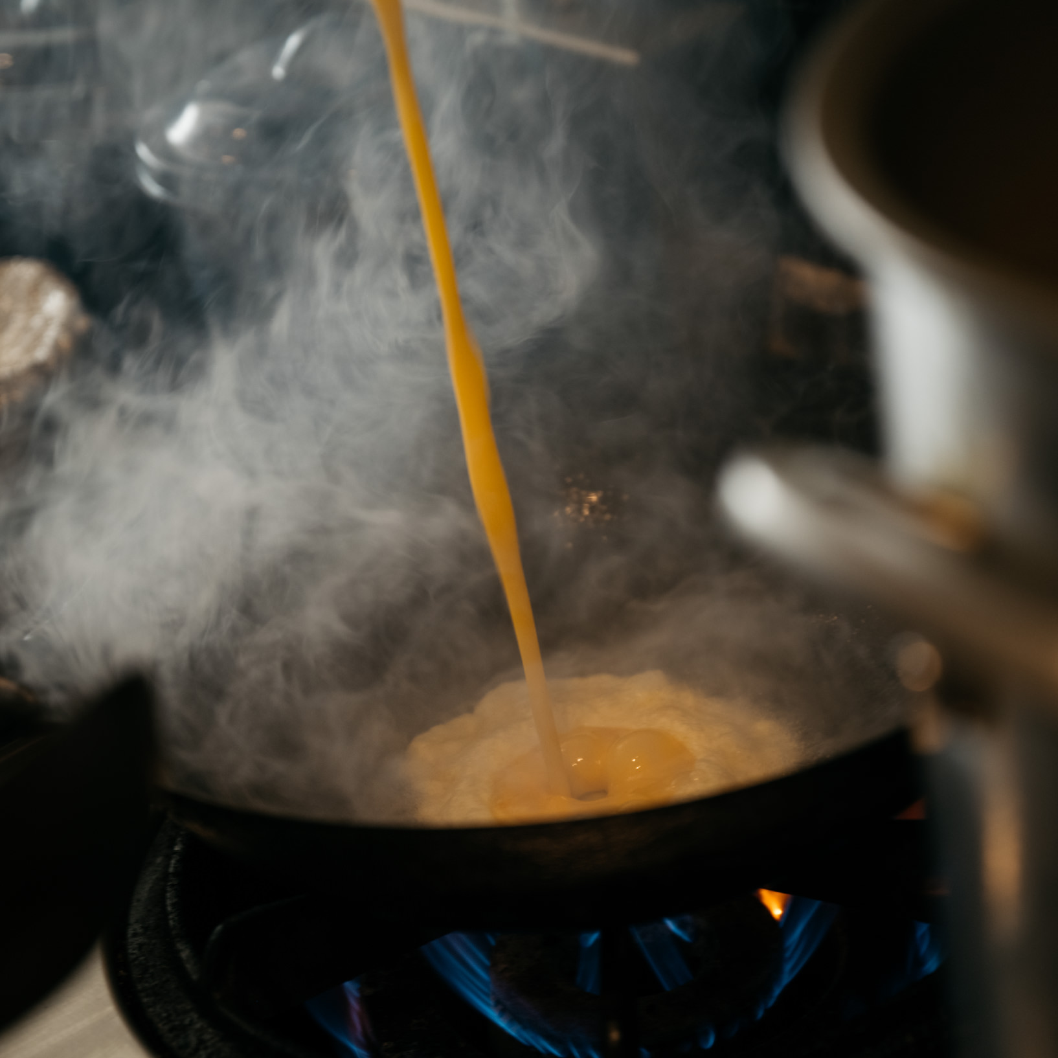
Compared to the cooking pan at (649, 844), how much farther from the lens is pixel (270, 716)?
=> 219 millimetres
Compared to pixel (982, 226), how much farther from the lens is pixel (356, 842)?
=> 92 millimetres
The cooking pan at (649, 844) is how far from pixel (356, 842)?
=> 96 millimetres
what depth is pixel (179, 685) at
=> 724 millimetres
